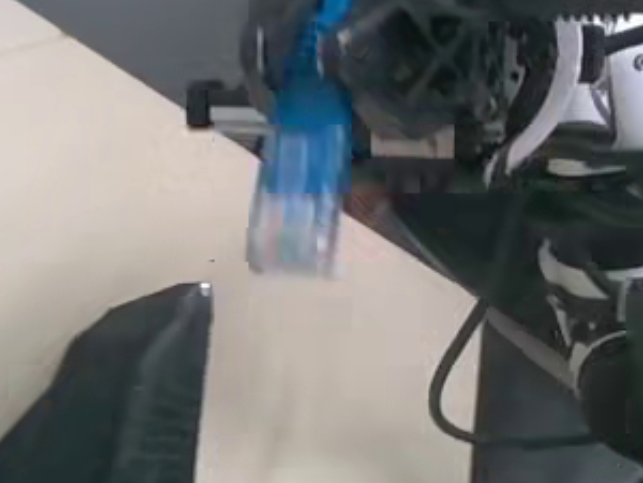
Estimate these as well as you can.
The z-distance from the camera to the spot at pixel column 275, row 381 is 450 mm.
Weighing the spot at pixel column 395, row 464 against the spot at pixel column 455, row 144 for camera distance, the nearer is the spot at pixel column 455, row 144.
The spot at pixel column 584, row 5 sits 161 mm from the camera.
